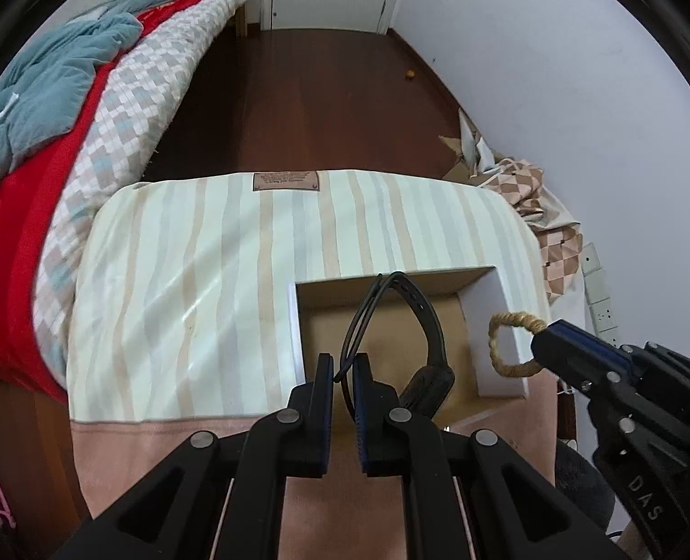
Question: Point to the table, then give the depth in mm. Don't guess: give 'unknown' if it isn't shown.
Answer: (165,306), 223 mm

